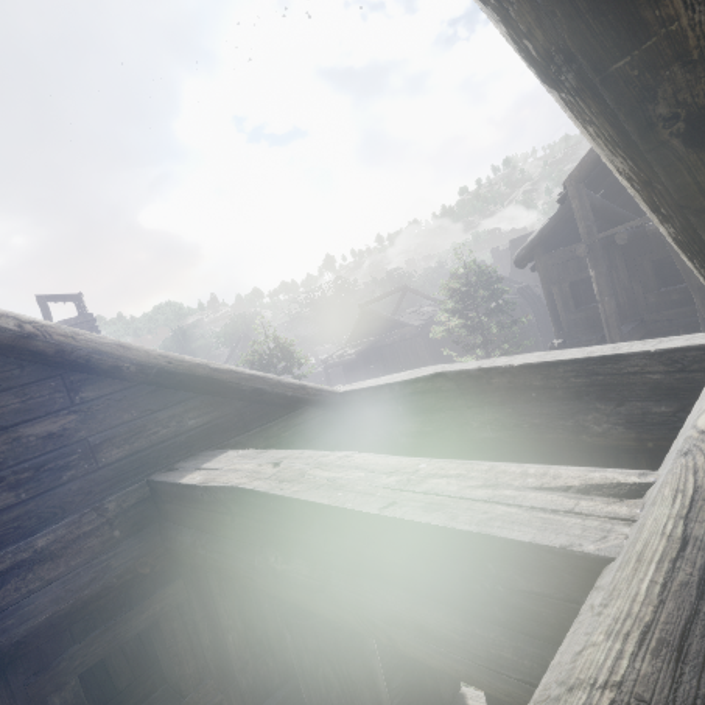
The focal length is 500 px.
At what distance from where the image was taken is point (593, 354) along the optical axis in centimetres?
393

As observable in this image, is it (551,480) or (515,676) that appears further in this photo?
(551,480)

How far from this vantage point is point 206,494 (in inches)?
135

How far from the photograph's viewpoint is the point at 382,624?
2363mm

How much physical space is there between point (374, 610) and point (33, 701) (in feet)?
10.6

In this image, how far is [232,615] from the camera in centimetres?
509

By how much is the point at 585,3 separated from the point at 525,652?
199 centimetres

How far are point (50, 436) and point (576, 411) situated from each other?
14.4ft

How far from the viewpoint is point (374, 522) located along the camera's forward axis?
7.63ft

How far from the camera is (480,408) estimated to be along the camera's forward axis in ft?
15.5

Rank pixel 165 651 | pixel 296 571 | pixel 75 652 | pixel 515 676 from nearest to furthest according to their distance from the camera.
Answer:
pixel 515 676, pixel 296 571, pixel 75 652, pixel 165 651

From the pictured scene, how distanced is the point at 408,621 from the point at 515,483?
31.6 inches

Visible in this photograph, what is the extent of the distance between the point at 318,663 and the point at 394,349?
34.3 m

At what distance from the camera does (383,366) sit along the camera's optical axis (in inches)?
1504

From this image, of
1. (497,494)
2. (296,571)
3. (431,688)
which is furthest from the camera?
(431,688)

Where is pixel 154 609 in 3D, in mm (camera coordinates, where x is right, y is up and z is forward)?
(-1782, -2324, 4427)

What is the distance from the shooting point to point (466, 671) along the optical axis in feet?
6.67

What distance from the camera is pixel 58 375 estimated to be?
4.32 m

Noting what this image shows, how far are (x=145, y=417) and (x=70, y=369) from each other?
78 centimetres

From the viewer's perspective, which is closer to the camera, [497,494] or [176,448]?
[497,494]

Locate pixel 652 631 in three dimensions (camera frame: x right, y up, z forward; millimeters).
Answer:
(710, -660, 1164)

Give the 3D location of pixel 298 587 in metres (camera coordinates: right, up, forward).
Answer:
(-0.31, -1.36, 2.83)

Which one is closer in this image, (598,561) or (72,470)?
(598,561)
